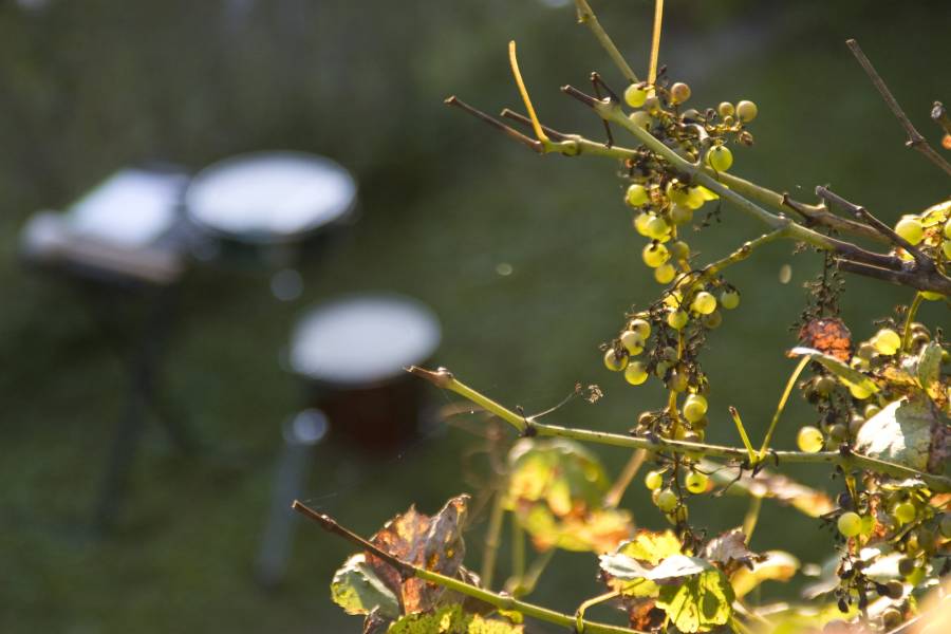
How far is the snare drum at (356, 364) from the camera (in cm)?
668.7
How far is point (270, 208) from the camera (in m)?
6.922
